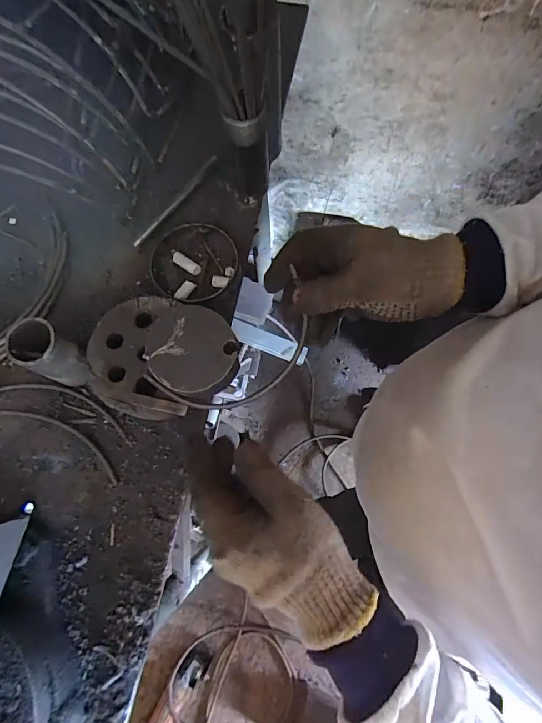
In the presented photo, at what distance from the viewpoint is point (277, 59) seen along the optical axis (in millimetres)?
340

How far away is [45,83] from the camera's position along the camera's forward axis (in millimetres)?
337

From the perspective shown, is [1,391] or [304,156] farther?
[304,156]

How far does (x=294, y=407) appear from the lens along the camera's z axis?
1263 millimetres

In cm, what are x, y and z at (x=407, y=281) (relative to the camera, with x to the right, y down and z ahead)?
(9.9, -5.8, 28.1)

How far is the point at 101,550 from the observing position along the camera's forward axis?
33.4 cm

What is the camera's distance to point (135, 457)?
0.359 m

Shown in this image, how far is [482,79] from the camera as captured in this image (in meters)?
0.587

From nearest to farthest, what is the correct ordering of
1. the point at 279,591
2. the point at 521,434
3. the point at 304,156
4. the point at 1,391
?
1. the point at 521,434
2. the point at 279,591
3. the point at 1,391
4. the point at 304,156

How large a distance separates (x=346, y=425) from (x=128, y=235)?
99.9 centimetres

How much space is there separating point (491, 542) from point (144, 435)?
28.6cm

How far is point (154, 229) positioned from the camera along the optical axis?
419mm

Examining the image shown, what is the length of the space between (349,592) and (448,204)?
832mm

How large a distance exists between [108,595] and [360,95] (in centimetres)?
77.9

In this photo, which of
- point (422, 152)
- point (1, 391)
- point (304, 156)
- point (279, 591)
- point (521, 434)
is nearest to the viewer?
point (521, 434)

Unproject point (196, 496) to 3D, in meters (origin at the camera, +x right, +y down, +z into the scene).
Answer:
(-0.052, 0.095, 0.270)

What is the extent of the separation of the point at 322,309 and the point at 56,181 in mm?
272

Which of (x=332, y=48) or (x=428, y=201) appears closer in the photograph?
(x=332, y=48)

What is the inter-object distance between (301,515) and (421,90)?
0.688 meters

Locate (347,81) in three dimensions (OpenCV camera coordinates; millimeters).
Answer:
(126, -462, 636)

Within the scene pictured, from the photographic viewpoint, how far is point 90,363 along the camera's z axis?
1.114ft

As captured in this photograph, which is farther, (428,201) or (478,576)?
(428,201)

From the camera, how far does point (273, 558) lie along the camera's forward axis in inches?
9.88
